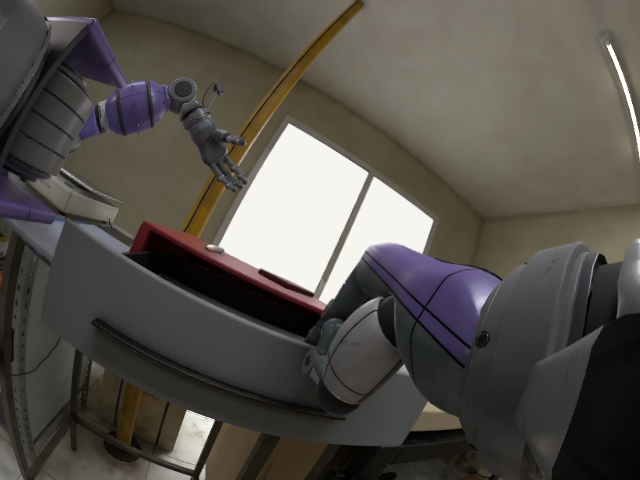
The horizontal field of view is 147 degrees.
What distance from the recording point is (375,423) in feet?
0.540

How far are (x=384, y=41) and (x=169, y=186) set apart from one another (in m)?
1.859

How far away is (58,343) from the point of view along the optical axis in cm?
41.4

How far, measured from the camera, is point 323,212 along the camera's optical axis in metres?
2.004

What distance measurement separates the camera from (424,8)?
898 mm

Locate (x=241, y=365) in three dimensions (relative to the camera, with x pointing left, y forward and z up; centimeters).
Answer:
(4.8, 13.4, -7.7)

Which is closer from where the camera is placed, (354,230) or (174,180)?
(174,180)

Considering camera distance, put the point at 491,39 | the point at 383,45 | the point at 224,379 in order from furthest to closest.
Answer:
the point at 383,45
the point at 491,39
the point at 224,379

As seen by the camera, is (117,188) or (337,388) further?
(117,188)

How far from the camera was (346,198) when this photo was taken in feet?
6.807

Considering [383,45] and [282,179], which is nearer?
[383,45]

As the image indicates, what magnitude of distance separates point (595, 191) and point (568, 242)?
56.7cm

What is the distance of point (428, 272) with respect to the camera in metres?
0.076

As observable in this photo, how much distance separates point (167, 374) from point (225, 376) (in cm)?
3.8

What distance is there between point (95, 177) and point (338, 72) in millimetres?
2176

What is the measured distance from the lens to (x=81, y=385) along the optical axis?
58.7cm

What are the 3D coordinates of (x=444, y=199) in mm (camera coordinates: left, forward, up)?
(-1370, 2488, 446)

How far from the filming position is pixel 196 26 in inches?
61.21

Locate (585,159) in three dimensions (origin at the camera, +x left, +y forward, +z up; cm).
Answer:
(-203.9, 105.1, 61.8)

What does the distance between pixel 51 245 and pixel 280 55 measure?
2261mm

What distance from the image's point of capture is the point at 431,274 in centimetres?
7.4

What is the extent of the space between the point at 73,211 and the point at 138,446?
1077mm

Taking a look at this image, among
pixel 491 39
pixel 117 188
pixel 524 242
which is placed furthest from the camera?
pixel 524 242
